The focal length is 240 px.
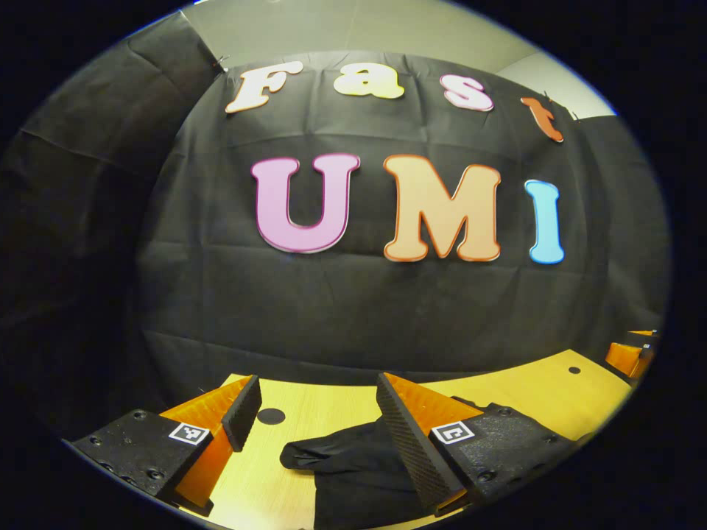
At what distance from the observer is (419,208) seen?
53.8cm

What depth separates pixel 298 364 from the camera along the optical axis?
0.589m

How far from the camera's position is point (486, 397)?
0.392 meters

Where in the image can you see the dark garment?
(357, 471)

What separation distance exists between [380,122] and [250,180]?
0.420 meters

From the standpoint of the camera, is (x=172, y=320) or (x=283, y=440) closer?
(x=283, y=440)

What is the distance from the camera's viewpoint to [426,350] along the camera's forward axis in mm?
573

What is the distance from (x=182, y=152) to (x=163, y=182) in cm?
14.2

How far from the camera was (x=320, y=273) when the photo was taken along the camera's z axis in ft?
1.859

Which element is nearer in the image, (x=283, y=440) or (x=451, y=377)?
(x=283, y=440)

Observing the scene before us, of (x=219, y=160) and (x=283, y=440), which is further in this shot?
(x=219, y=160)

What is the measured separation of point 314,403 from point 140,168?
2.760 feet

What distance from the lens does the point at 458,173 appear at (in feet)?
1.724

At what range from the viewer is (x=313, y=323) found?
0.577 metres

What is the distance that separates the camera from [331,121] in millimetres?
555

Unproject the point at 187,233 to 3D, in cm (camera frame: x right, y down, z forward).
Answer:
(-50.5, -11.4, 57.8)

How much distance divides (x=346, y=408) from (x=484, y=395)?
331 millimetres

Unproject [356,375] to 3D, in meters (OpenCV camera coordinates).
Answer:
(0.017, 0.349, 0.589)
